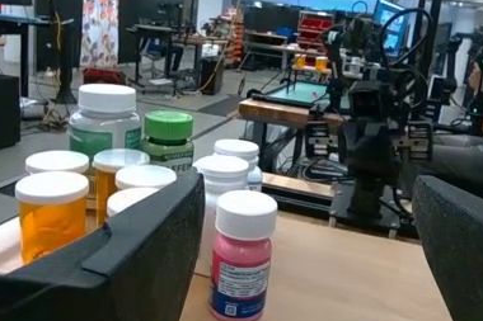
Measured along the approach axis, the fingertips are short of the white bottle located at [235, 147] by 0.233 m.
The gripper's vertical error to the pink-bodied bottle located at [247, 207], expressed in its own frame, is 0.081 m down.
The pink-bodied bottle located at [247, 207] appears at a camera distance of 0.255 m.
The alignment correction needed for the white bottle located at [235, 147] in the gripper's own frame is 0.049 m to the left and 0.087 m down.
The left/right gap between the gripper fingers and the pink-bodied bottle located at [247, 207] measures 0.031 m to the left.
